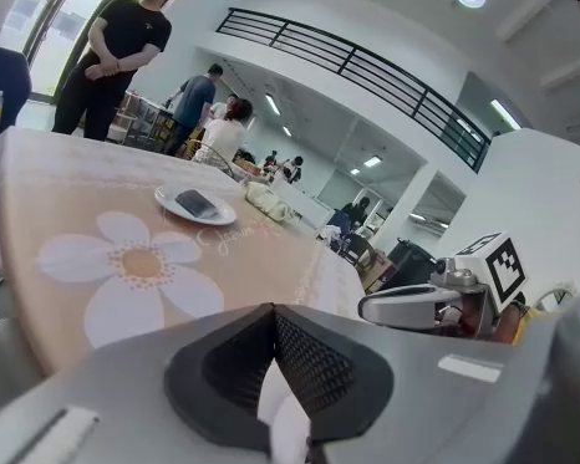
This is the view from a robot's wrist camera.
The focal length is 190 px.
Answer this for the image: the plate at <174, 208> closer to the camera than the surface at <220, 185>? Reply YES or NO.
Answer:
YES
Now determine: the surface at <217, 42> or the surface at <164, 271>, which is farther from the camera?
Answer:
surface at <217, 42>
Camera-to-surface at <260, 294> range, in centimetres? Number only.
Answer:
24.4
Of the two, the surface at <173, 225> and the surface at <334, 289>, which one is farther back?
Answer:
surface at <334, 289>
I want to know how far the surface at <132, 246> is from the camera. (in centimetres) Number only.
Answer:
16.1
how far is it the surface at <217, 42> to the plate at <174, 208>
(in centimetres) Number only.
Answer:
496.8
